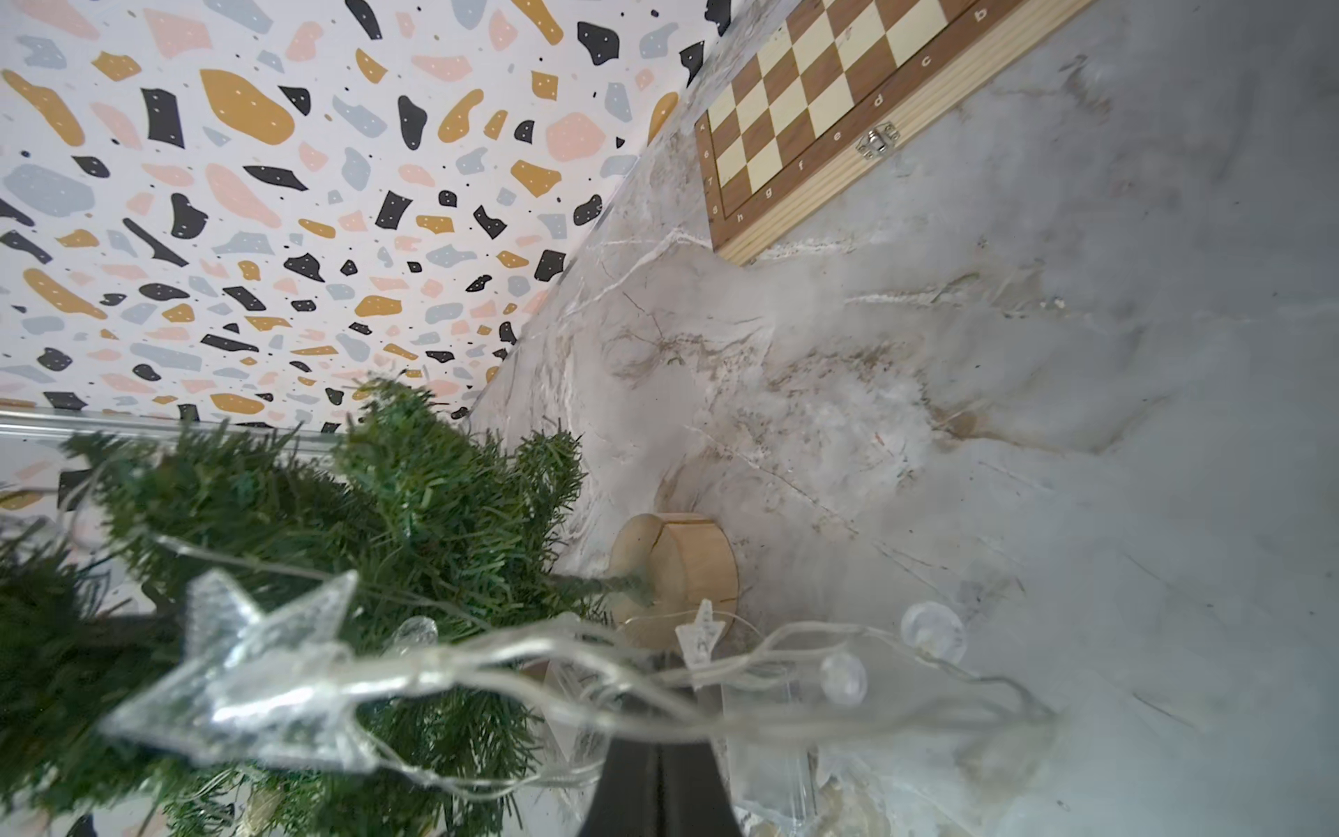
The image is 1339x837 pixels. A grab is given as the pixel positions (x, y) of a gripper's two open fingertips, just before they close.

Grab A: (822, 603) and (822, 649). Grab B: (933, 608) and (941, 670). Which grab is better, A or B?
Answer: A

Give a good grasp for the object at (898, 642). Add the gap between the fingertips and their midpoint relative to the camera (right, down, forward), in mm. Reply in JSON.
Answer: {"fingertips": [[831, 601], [838, 654]], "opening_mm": 26, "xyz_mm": [102, 114, 271]}

